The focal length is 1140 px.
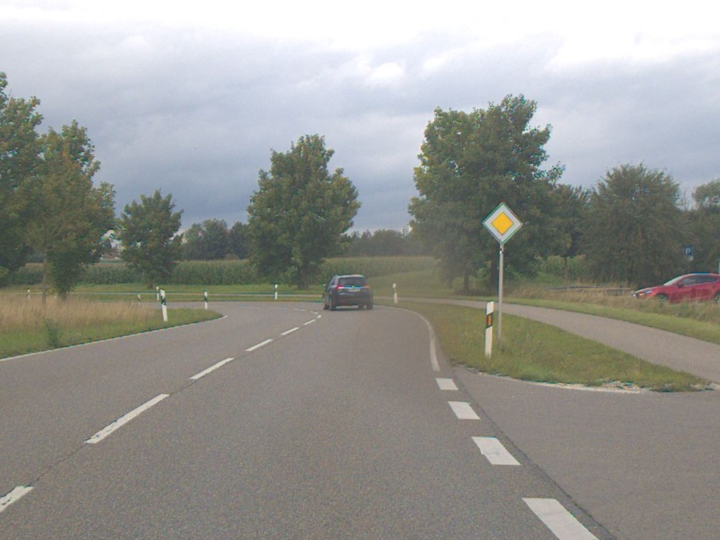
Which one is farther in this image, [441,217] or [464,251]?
[464,251]

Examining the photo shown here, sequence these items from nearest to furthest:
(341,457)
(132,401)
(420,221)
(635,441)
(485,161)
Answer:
(341,457), (635,441), (132,401), (485,161), (420,221)

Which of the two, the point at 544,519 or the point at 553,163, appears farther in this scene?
the point at 553,163

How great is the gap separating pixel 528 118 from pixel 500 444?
2327 inches

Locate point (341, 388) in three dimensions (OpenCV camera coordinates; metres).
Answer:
(-0.24, 1.46, 14.86)

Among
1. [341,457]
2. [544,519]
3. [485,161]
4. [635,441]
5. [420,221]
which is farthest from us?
[420,221]

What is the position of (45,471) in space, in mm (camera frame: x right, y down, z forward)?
(-2273, 1392, 8150)

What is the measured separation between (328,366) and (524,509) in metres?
10.6

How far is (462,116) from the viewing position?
69.6 meters

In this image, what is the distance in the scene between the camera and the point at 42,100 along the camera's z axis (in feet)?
111

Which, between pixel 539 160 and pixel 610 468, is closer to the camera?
pixel 610 468

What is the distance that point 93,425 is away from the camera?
1062 cm

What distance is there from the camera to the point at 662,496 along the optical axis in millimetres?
8176

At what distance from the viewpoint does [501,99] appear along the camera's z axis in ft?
222

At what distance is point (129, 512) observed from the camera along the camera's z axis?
23.2ft

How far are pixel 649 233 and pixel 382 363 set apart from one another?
5995 cm

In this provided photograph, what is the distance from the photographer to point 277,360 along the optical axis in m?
19.0

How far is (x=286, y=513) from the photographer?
7.15 meters

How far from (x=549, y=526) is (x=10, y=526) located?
10.6 feet

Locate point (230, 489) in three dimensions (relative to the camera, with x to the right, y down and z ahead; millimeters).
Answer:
(-899, 1452, 7902)

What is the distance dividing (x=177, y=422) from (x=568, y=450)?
12.3 ft

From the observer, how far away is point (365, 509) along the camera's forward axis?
7.42m

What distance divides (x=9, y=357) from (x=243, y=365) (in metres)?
4.17
